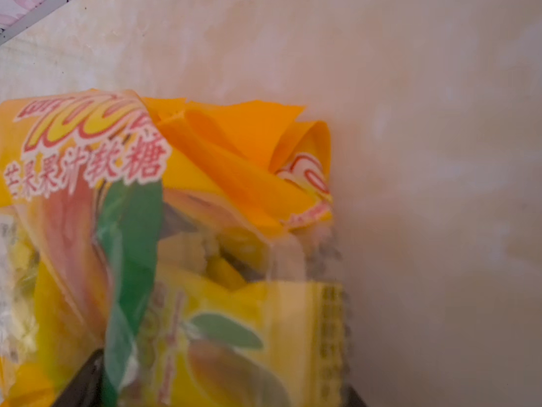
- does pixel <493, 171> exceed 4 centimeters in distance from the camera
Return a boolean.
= True
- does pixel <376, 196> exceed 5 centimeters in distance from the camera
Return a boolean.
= True
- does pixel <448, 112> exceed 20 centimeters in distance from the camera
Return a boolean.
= False
